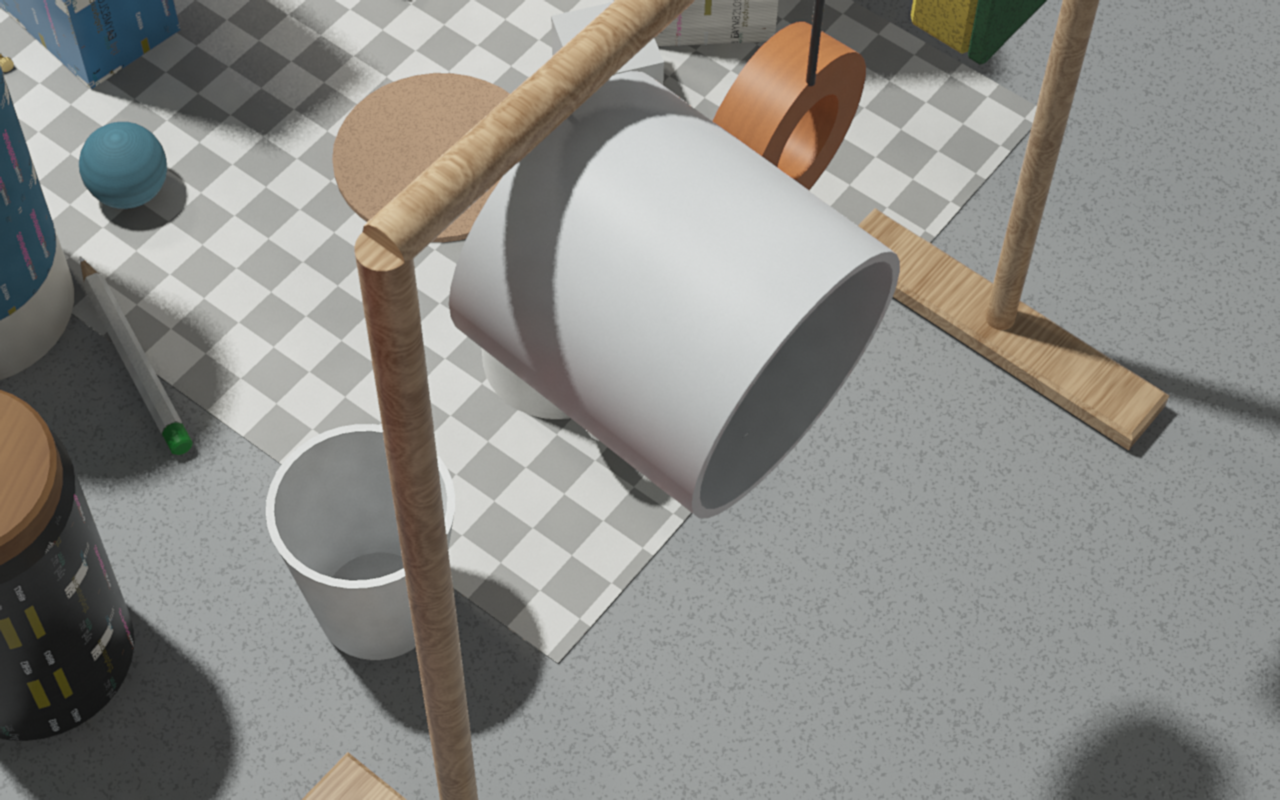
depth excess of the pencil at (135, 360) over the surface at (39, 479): 0.195 m
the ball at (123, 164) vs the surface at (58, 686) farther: the ball at (123, 164)
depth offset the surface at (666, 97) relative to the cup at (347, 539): -0.383 m
